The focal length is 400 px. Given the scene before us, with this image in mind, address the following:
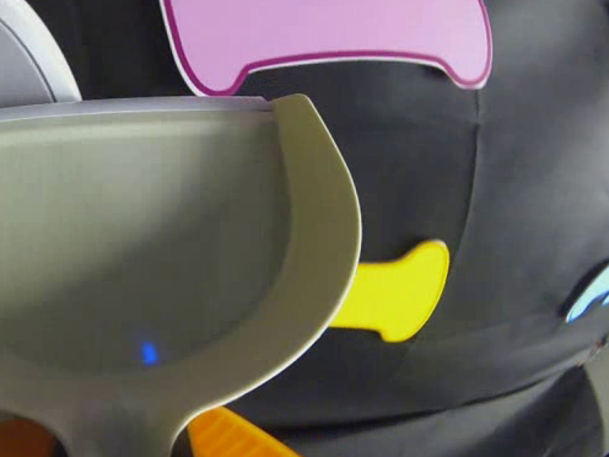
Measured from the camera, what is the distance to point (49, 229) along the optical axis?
143 millimetres

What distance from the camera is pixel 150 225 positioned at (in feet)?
0.537

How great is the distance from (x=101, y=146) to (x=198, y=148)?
45mm

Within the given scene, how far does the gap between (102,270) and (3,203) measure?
5.9 cm

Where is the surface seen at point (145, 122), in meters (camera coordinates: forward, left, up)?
(0.165, 0.070, 0.057)

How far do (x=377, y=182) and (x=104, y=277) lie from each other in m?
0.316

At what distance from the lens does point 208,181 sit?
0.178 m

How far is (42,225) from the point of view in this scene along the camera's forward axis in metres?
0.142

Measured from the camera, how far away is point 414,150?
403 millimetres

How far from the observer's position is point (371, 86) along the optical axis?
36.3 cm

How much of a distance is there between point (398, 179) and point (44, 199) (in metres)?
0.349

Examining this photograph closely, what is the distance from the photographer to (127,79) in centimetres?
31.4

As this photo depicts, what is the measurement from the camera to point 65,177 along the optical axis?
148 millimetres

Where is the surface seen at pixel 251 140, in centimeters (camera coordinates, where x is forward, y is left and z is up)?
(18.6, 2.4, 4.8)

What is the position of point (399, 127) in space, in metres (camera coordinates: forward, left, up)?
(0.388, -0.105, 0.111)

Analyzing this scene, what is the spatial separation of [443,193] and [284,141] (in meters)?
0.298

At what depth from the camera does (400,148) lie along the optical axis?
0.398 m
